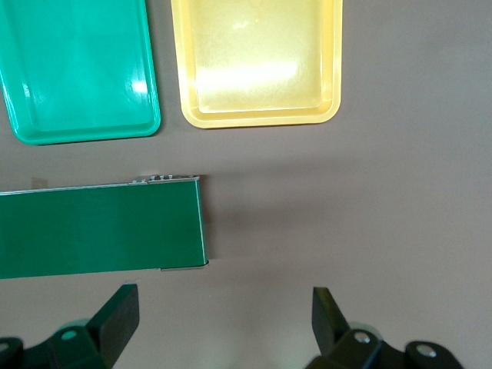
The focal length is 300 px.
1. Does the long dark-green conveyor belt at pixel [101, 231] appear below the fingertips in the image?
No.
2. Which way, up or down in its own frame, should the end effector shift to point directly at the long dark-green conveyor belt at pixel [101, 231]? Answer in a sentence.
It's down in the gripper's frame.
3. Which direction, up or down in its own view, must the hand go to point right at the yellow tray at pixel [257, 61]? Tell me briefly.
Should be up.
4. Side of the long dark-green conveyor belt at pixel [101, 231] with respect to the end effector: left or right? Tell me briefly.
Looks like left.
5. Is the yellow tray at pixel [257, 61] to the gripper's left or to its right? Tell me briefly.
Easy: right.
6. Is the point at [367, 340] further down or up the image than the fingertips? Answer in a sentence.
In the image, the point at [367, 340] appears further down.
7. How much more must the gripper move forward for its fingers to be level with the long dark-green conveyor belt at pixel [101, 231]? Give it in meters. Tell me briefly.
0.330m.
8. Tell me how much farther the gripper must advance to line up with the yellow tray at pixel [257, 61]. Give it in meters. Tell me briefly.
About 0.367m along the axis.
